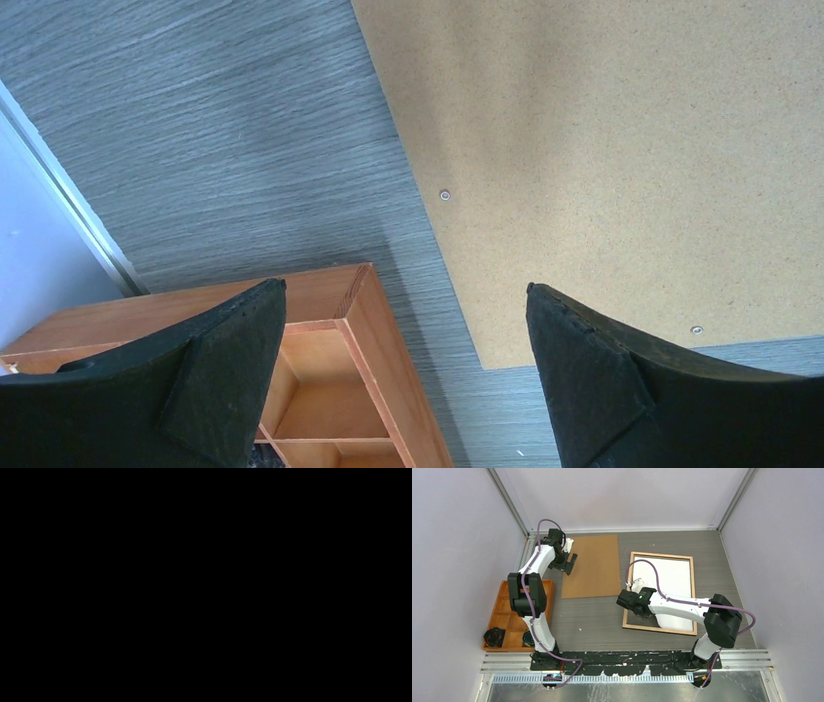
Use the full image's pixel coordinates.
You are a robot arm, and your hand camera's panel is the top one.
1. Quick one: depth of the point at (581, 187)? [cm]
19.4 centimetres
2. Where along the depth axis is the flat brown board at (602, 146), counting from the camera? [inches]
7.2 inches
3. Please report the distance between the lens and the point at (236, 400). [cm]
10.7 centimetres
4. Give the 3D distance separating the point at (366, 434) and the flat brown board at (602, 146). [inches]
7.9 inches
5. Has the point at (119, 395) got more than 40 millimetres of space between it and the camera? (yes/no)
yes
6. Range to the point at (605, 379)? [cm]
8.9 centimetres
